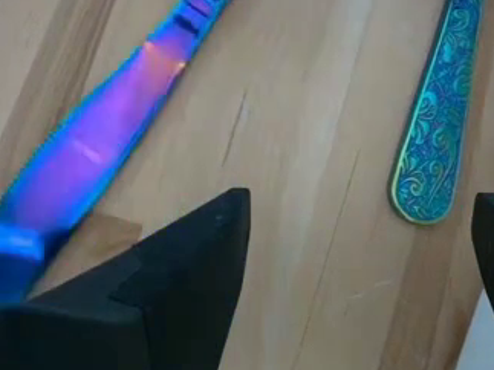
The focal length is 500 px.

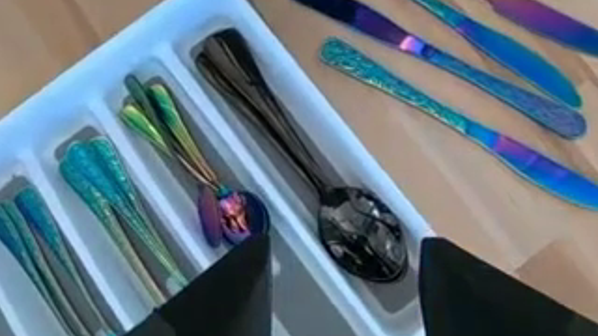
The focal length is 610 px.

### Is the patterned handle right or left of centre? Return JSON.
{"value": "right"}

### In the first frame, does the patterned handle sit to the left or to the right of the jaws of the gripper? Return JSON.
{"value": "right"}

